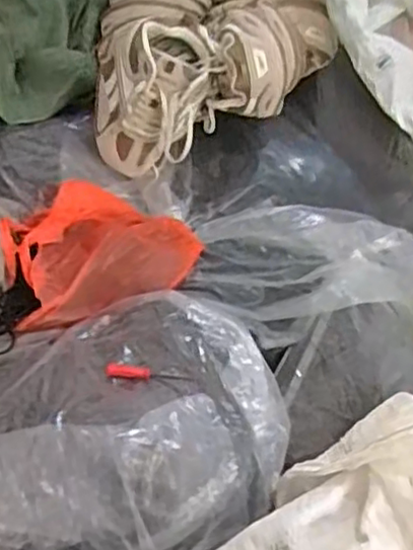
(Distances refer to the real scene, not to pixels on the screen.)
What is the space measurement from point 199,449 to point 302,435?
0.169m

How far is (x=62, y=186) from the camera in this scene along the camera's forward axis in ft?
3.098

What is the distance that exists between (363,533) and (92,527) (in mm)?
282

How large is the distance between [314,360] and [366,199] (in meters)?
0.367

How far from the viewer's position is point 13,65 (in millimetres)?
1044

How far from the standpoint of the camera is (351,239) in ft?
3.371

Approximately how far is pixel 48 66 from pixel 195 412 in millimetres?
634

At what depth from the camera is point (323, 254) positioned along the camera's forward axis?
1021 millimetres

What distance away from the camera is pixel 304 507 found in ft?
2.440

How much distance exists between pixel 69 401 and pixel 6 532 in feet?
0.458

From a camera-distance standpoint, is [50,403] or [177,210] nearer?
[50,403]

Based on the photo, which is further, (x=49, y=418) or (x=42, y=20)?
(x=42, y=20)

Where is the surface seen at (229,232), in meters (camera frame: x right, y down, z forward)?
(0.034, -0.063, 1.012)

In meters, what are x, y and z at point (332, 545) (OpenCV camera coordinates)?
(0.130, 0.280, 0.715)

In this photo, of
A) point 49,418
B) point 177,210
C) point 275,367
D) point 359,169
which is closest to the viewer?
point 49,418

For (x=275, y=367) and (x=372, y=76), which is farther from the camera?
(x=372, y=76)

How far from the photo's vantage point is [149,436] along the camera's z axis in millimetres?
695

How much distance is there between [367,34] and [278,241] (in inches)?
13.37

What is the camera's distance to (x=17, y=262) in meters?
0.896

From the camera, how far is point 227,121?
1075mm

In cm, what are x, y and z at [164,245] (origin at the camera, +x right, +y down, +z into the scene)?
(-5.9, -4.2, 96.4)

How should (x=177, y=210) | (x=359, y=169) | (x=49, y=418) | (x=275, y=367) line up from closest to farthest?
(x=49, y=418) < (x=275, y=367) < (x=177, y=210) < (x=359, y=169)

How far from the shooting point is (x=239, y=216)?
40.03 inches
